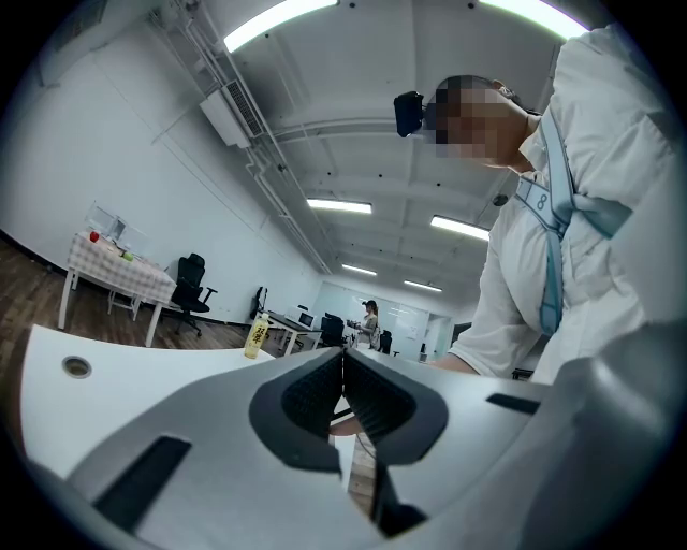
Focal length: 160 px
the camera and pixel (x=224, y=297) less than 20 feet apart? Yes or no?
yes

Work out how far pixel (x=355, y=178) is from the camera's viewpoint. Report lengths in feet. Reply in plain English.
About 9.7 feet.

Could you check if pixel (x=461, y=254) is closer to the camera than 20 feet? Yes or no?
yes

Work out which of pixel (x=361, y=275) and pixel (x=382, y=138) is closer to the camera. Reply in plain English.
Pixel (x=382, y=138).

How far is pixel (x=418, y=218) from where the picture was taken (feet)? Reply in plain English.
Looks like 10.9 feet.

camera to pixel (x=232, y=356) distance pls
Report lengths in feet. Reply in plain English.
Looks like 1.8 feet.

